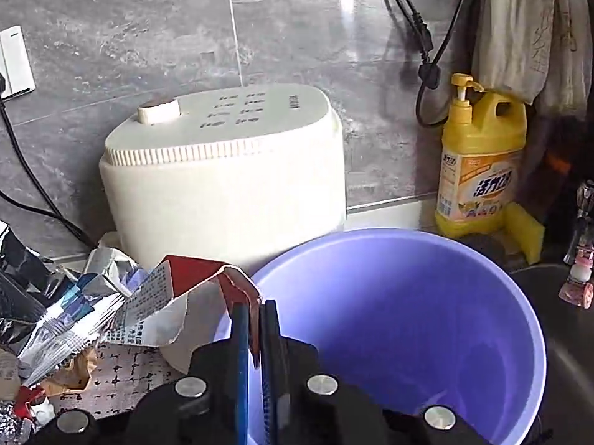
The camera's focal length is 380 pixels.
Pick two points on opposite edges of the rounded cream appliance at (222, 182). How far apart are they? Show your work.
True span ≈ 18.3 cm
Edges: (108, 197), (344, 167)
Apparent span = √((344 - 108)² + (197 - 167)²) = 238 px
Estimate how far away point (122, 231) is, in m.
0.302
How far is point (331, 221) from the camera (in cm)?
29.0
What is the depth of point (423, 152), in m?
0.526
